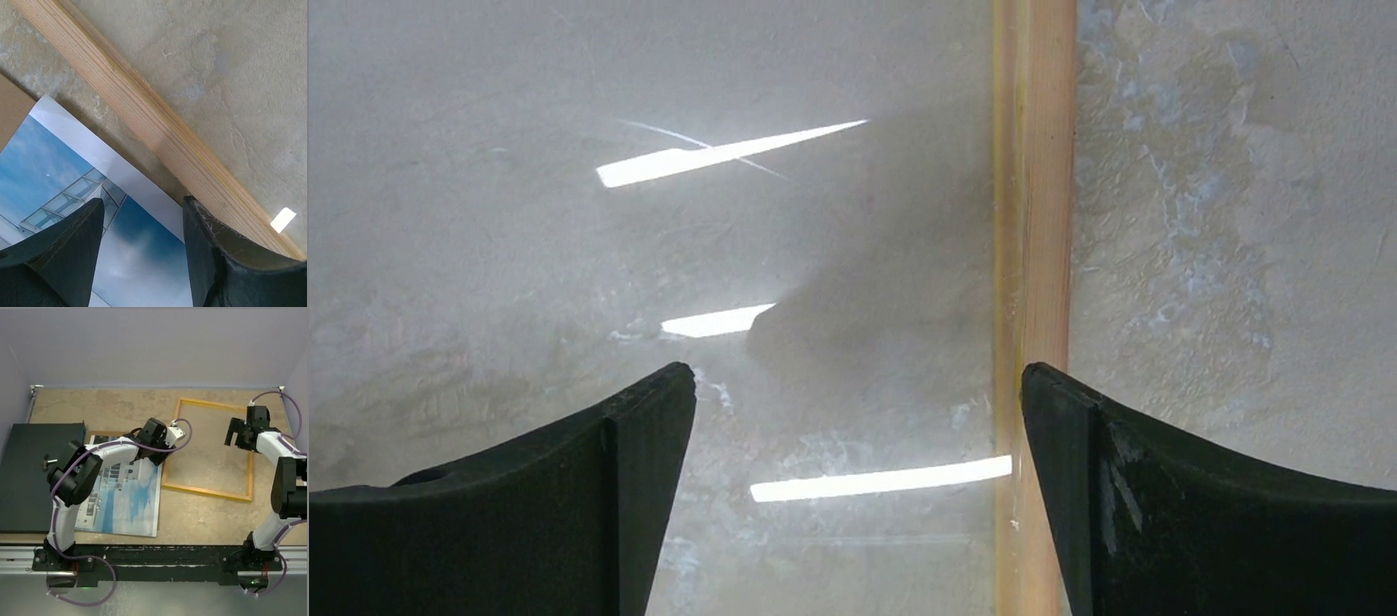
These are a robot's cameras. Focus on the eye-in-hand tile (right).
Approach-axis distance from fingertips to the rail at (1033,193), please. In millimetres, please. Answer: 63mm more.
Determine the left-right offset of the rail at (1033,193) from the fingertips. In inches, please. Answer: Close to 2in to the right.
